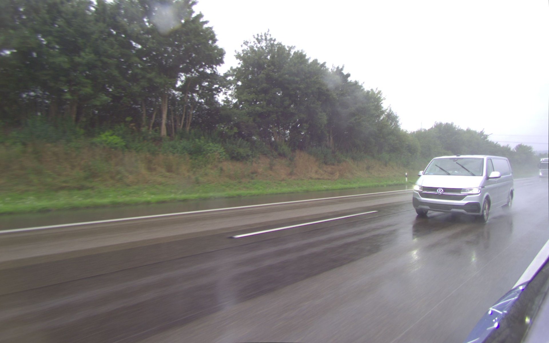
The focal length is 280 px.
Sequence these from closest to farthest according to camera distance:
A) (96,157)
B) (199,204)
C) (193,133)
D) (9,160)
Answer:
1. (9,160)
2. (96,157)
3. (199,204)
4. (193,133)

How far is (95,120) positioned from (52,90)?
276 centimetres

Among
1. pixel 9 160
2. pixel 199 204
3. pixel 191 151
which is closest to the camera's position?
pixel 9 160

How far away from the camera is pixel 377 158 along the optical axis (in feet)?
119

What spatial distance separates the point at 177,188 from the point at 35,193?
6.21 metres

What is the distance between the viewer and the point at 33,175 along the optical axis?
12.8 metres

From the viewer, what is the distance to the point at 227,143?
22.1 m

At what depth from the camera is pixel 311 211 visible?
981cm

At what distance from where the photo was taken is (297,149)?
1130 inches

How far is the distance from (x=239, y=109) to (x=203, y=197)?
40.9 ft

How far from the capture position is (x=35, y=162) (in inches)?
514

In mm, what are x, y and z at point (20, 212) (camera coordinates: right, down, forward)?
(-8541, 1460, 9672)

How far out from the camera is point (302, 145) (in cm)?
3046

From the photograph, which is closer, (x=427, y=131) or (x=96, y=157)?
(x=96, y=157)

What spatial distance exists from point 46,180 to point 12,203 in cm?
199

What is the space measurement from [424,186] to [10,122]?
20.4 meters

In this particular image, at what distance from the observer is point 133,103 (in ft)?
63.9

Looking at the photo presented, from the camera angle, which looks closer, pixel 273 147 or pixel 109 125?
pixel 109 125

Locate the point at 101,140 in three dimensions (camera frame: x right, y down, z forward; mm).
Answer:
(-9505, -1486, 15962)

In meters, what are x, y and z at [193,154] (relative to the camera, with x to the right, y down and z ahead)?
(-5.38, -0.91, 19.74)

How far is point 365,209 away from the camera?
1009 cm

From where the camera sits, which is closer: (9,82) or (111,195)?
(111,195)

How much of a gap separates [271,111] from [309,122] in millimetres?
4083
